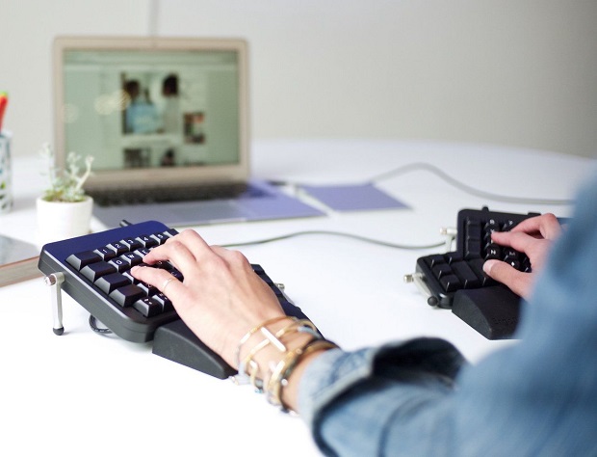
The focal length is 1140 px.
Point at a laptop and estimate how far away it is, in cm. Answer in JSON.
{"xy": [163, 129], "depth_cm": 179.0}
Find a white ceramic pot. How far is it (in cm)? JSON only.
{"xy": [63, 220], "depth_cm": 136.9}
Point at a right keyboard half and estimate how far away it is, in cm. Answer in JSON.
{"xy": [470, 277], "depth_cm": 122.0}
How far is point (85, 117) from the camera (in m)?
1.725
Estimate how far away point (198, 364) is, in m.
1.049
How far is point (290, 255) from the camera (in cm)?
140.2
